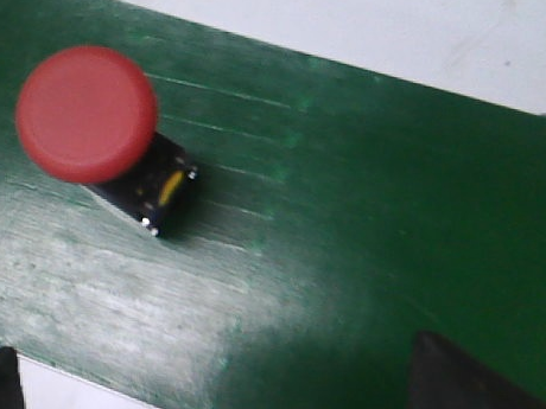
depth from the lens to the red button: 14.4 centimetres
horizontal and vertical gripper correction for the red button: 3.4 centimetres left / 4.7 centimetres up
